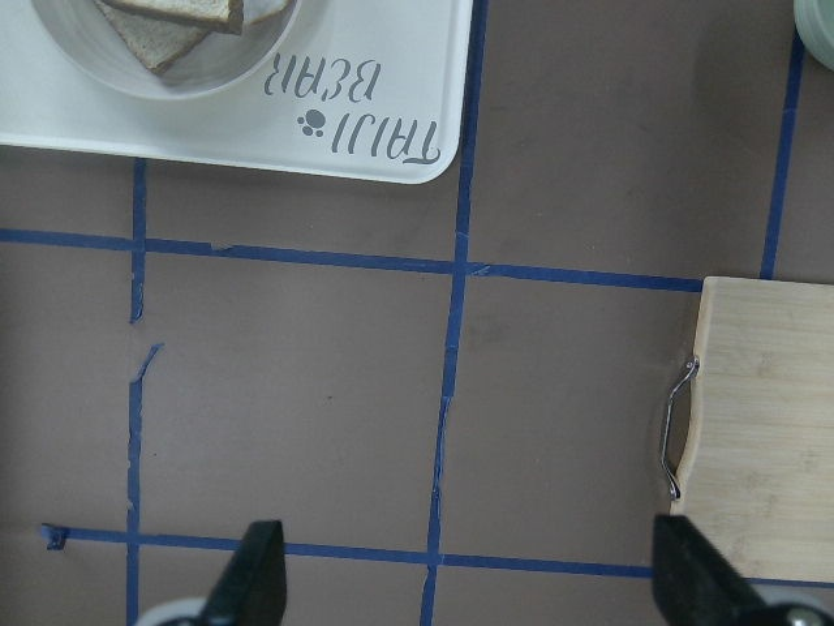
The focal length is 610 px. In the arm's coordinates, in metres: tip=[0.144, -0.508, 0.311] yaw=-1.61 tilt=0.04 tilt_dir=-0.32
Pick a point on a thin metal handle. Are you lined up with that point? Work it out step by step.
Thin metal handle: pixel (693, 364)
Spot straight below the gripper: (432, 357)
Offset right in the image ≈ 0.201 m
Offset up in the image ≈ -0.009 m
Image right, in the arm's axes = (cos(yaw), sin(yaw)) = (cos(-1.61), sin(-1.61)) = (-0.039, -0.999)
Image up, in the arm's axes = (-sin(yaw), cos(yaw)) = (0.999, -0.039)
Move = offset right * image right + offset up * image up = 0.201 * (-0.039, -0.999) + (-0.009) * (0.999, -0.039) = (-0.017, -0.200) m
Goal = tip + move = (0.144, -0.508) + (-0.017, -0.200) = (0.127, -0.708) m
Length of the move = sqrt((-0.017)^2 + (-0.200)^2) = 0.201 m
Lined up (within 0.02 m)? 0.201 >= 0.02, so no
